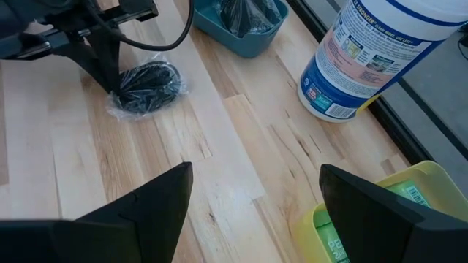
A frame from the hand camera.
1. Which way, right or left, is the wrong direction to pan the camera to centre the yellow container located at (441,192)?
left
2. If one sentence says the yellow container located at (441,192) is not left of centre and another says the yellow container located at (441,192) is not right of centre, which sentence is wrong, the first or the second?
the second
